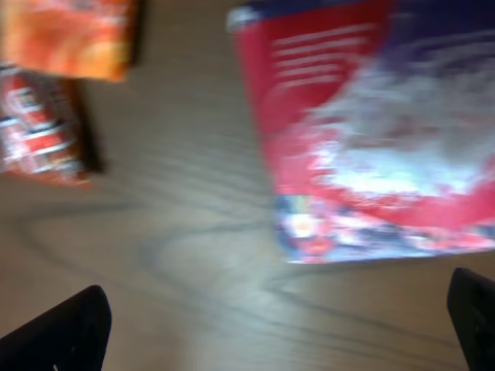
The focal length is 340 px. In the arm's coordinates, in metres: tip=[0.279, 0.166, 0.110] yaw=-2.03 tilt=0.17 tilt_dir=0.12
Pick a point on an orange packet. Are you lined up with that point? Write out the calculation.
Orange packet: at (64, 37)
Where the gripper would land: (282, 216)
Offset right in the picture ≈ -0.106 m
Offset up in the picture ≈ 0.081 m
Picture right, in the arm's axes = (cos(yaw), sin(yaw)) = (cos(-2.03), sin(-2.03)) = (-0.443, -0.896)
Picture up, in the arm's axes = (-sin(yaw), cos(yaw)) = (0.896, -0.443)
Move = offset right × picture right + offset up × picture up = -0.106 × (-0.443, -0.896) + 0.081 × (0.896, -0.443) = (0.120, 0.059) m
Goal = tip + move = (0.279, 0.166) + (0.120, 0.059) = (0.399, 0.225) m
Length of the move = √(0.120² + 0.059²) = 0.134 m
Lined up (within 0.02 m)? 0.134 ≥ 0.02, so no
